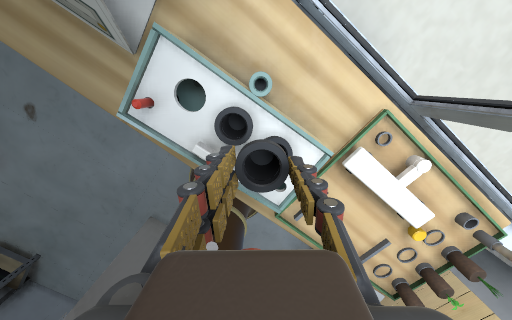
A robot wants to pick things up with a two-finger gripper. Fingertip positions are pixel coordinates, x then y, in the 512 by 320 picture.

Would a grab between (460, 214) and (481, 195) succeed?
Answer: No

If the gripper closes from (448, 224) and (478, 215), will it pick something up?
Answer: Yes

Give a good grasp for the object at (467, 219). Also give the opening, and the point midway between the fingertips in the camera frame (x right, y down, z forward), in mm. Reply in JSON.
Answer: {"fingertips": [[453, 227], [474, 209]], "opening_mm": 52, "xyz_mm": [436, 124, 394]}

